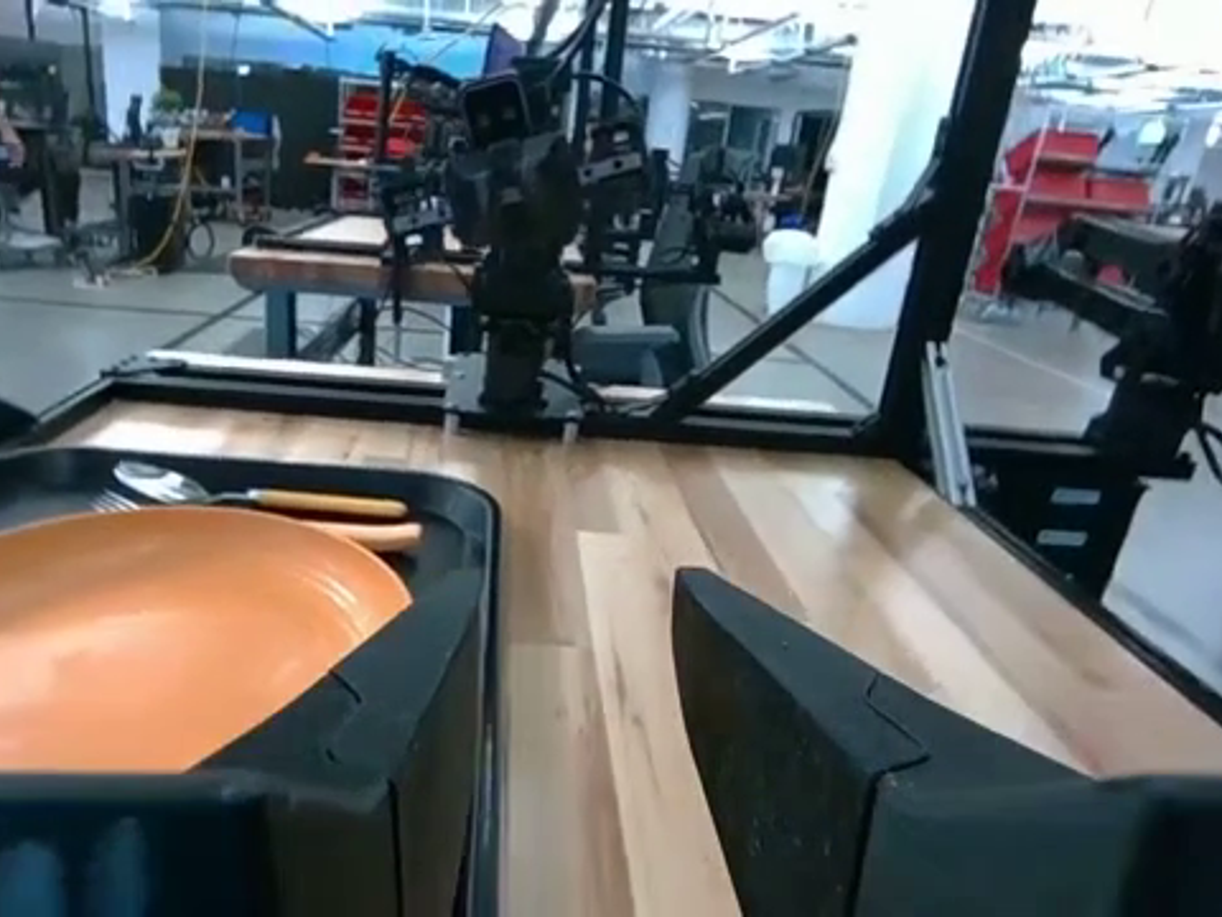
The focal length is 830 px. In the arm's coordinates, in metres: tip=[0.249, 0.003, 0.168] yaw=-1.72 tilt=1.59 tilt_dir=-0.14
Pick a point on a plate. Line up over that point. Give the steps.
Plate: at (75, 635)
Where the gripper would land: below the image
Offset right in the image ≈ -0.214 m
Offset up in the image ≈ 0.253 m
Image right, in the arm's axes = (cos(yaw), sin(yaw)) = (cos(-1.72), sin(-1.72)) = (-0.149, -0.989)
Image up, in the arm's axes = (-sin(yaw), cos(yaw)) = (0.989, -0.149)
Move = offset right × image right + offset up × image up = -0.214 × (-0.149, -0.989) + 0.253 × (0.989, -0.149) = (0.282, 0.174) m
Goal = tip + move = (0.249, 0.003) + (0.282, 0.174) = (0.531, 0.177) m
Distance to move = √(0.282² + 0.174²) = 0.331 m
Lined up already (within 0.02 m)? 0.331 ≥ 0.02, so no
